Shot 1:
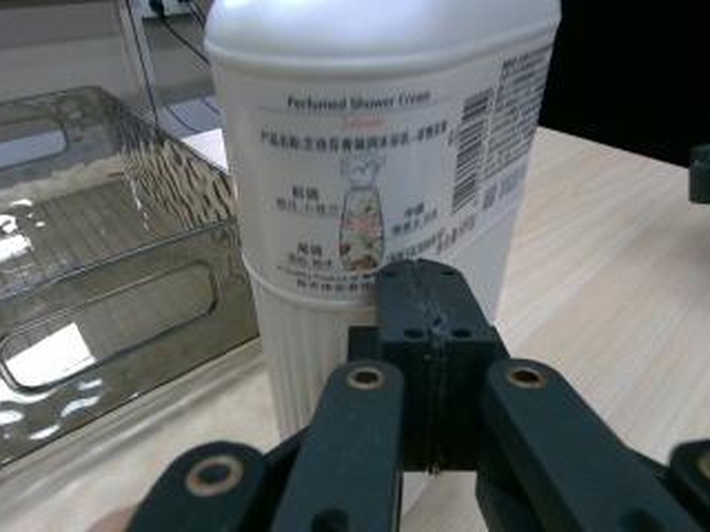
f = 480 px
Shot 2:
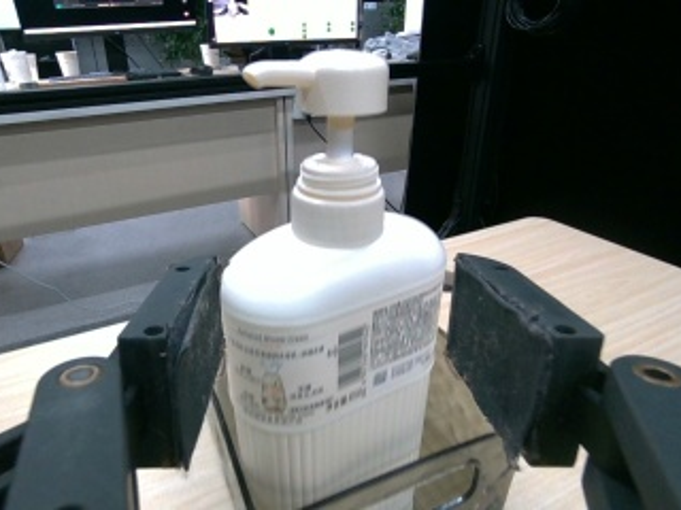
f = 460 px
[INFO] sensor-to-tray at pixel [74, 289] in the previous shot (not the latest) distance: 18.8 cm.
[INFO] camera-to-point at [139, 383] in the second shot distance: 6.9 cm.
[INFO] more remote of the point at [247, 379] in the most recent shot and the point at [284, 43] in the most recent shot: The point at [284, 43] in the most recent shot.
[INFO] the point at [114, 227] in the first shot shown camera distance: 37.7 cm.
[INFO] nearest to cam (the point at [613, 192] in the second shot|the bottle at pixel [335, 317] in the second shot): The bottle at pixel [335, 317] in the second shot.
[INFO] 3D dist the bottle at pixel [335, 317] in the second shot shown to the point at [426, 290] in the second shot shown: 4.3 cm.
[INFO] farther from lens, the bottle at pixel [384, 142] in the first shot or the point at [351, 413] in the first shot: The bottle at pixel [384, 142] in the first shot.
